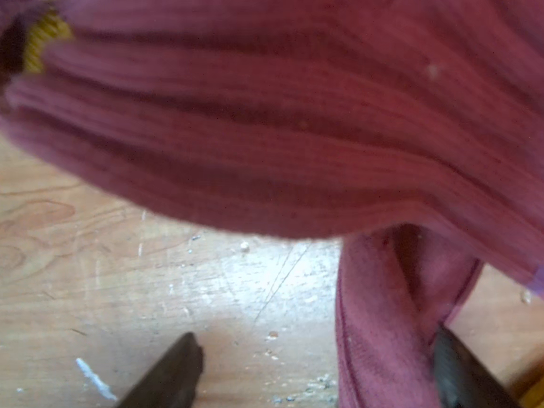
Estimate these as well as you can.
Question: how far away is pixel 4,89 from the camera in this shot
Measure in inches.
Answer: 3.9 inches, roughly.

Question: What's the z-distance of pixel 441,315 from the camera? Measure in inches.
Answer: Looks like 4.3 inches.

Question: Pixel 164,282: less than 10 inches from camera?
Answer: Yep.

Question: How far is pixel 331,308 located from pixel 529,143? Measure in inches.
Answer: I get 3.5 inches.

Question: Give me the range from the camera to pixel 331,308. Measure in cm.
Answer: Somewhere near 12.9 centimeters.

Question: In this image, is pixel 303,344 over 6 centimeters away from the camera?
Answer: Yep.

